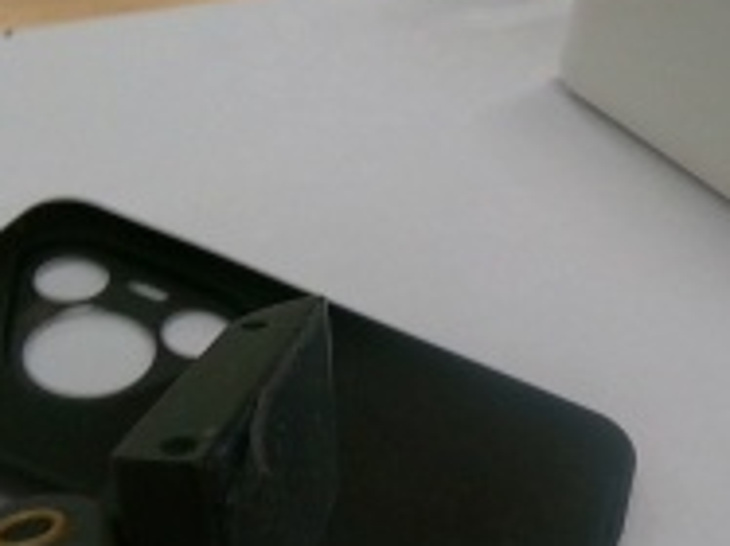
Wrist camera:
When you look at this picture and think about how far things are from the camera, which would you say is nearer, the surface at <618, 122> or the case near <462, 505>? Reply in plain English. The case near <462, 505> is the nearer one.
which one is more distant the surface at <466, 161> or the surface at <556, 48>
Reply in plain English. The surface at <556, 48>, I'd say.
Could you estimate how far the surface at <361, 458> is from the camera in inches? Reply in plain English. I'd say 7.8 inches.
